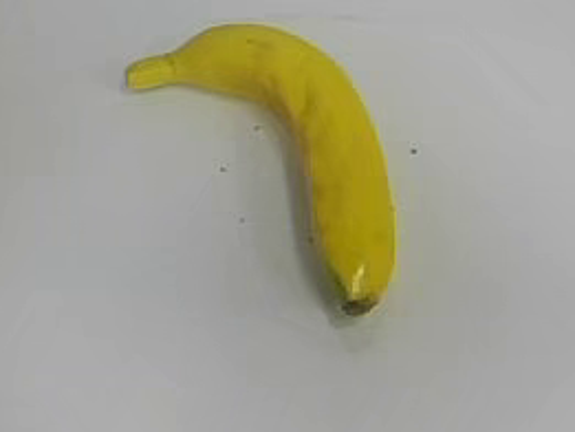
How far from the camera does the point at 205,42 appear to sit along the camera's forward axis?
53.2cm

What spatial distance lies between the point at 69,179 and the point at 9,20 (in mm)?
131

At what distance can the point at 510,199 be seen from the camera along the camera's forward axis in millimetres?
479

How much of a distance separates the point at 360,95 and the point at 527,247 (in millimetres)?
119

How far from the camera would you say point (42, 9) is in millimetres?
600

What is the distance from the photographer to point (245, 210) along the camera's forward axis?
1.598 feet

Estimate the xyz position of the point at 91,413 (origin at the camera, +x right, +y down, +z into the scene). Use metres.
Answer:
(-0.072, 0.073, 0.424)

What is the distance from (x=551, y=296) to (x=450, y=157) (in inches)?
3.42

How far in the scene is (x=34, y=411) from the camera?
0.43 metres

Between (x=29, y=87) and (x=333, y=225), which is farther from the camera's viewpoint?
(x=29, y=87)

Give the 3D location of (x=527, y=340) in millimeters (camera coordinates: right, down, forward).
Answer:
(91, 47, 429)

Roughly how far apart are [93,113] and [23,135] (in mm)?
34

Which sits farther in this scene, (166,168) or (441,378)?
(166,168)

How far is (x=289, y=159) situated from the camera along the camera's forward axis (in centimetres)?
50.7

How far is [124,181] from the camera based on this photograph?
0.51 meters

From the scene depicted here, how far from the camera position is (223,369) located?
0.43 m

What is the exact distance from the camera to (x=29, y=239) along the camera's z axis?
0.49 meters

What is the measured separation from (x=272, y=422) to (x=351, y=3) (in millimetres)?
254

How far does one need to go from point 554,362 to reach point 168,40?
264 millimetres

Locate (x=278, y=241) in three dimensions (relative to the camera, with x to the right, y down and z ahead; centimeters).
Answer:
(-0.4, 1.1, 47.4)

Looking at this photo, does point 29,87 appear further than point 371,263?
Yes
